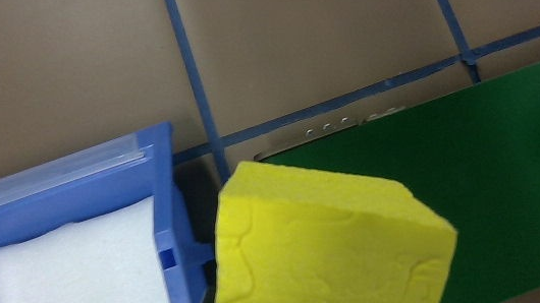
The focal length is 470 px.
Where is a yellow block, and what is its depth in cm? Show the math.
Pixel: (330, 284)
Endpoints: (216, 272), (448, 275)
Size in pixels = √((448 − 216)² + (275 − 272)²) = 232 px
Physical size ≈ 5.6 cm
Depth = focal length × physical size ÷ size in pixels = 470 × 5.6 ÷ 232 = 11.3 cm
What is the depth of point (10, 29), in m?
0.448
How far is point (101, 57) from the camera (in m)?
0.439
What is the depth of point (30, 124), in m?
0.428
